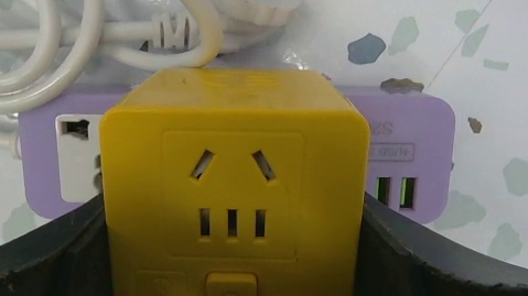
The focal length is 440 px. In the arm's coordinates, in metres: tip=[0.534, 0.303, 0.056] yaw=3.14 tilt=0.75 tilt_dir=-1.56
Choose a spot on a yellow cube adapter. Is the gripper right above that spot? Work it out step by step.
Yellow cube adapter: pixel (233, 201)
Where the gripper would land: (235, 182)
Gap right in the image ≈ 0.001 m
Gap up in the image ≈ 0.009 m (measured in the arm's xy plane; from this camera angle, the point appears below the landing spot)
Image right, in the arm's axes = (cos(yaw), sin(yaw)) = (cos(3.14), sin(3.14)) = (-1.000, 0.002)
Image up, in the arm's axes = (-sin(yaw), cos(yaw)) = (-0.002, -1.000)
Move = gap right · image right + gap up · image up = 0.001 · (-1.000, 0.002) + 0.009 · (-0.002, -1.000) = (-0.001, -0.009) m
New position = tip + move = (0.534, 0.303) + (-0.001, -0.009) = (0.533, 0.294) m
Length of the move = √((-0.001)² + (-0.009)²) = 0.009 m
Lined up (within 0.02 m)? 0.009 < 0.02, so yes
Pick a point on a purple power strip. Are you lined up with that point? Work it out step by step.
Purple power strip: pixel (407, 157)
Where the gripper would land: (235, 182)
Gap right in the image ≈ 0.062 m
Gap up in the image ≈ 0.007 m
Image right, in the arm's axes = (cos(yaw), sin(yaw)) = (cos(3.14), sin(3.14)) = (-1.000, 0.002)
Image up, in the arm's axes = (-sin(yaw), cos(yaw)) = (-0.002, -1.000)
Move = gap right · image right + gap up · image up = 0.062 · (-1.000, 0.002) + 0.007 · (-0.002, -1.000) = (-0.062, -0.007) m
New position = tip + move = (0.534, 0.303) + (-0.062, -0.007) = (0.472, 0.296) m
Length of the move = √((-0.062)² + (-0.007)²) = 0.062 m
Lined up (within 0.02 m)? 0.062 ≥ 0.02, so no
